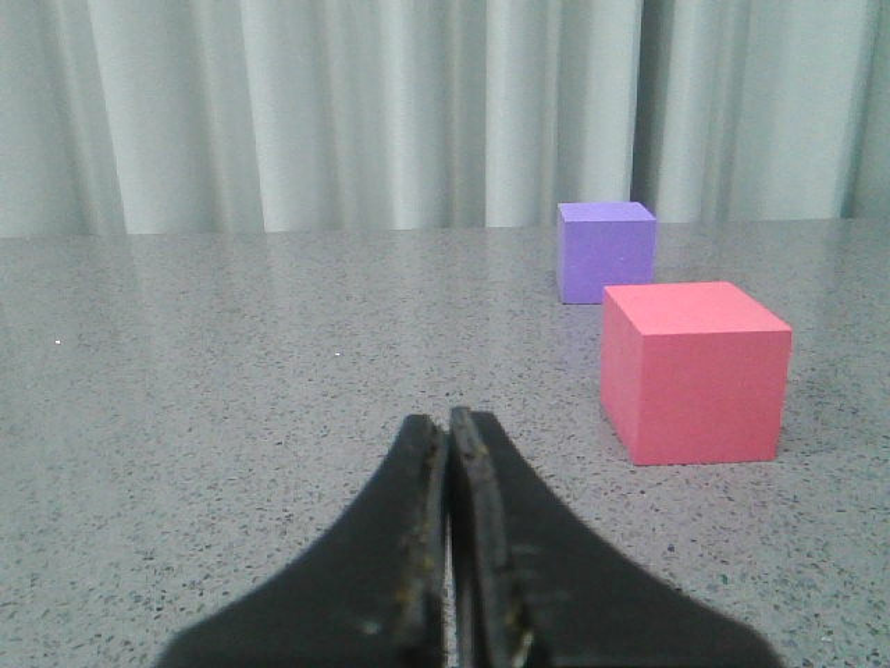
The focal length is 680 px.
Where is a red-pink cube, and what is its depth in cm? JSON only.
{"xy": [697, 355], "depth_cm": 27.2}
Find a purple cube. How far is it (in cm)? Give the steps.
Pixel: (607, 237)
Edges: (559, 252), (654, 252)
Apparent size = 654 - 559 = 95 px
Real size ~ 6.3 cm
Depth = focal length * real size / apparent size = 680 * 6.3 / 95 = 45.1 cm
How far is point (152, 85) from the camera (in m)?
0.67
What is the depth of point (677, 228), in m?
0.67
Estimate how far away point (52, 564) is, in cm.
24.2
